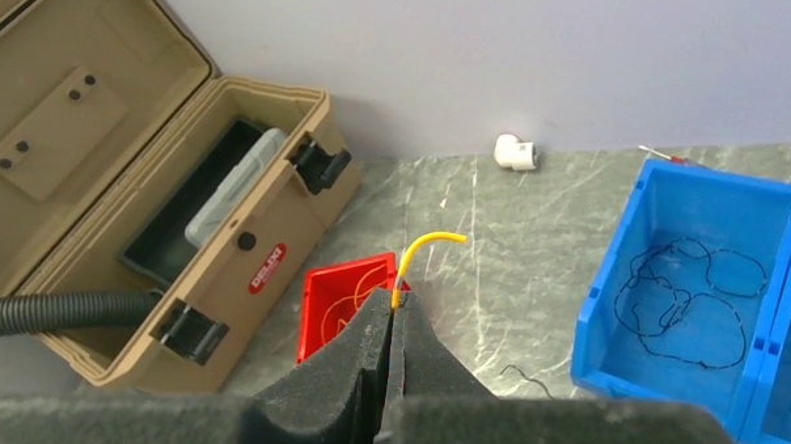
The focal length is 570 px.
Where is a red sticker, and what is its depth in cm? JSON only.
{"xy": [276, 256], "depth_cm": 76.4}
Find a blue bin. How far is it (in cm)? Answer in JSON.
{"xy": [677, 314], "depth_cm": 60.8}
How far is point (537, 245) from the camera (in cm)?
72.2
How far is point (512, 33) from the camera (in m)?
0.674
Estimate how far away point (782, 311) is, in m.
0.474
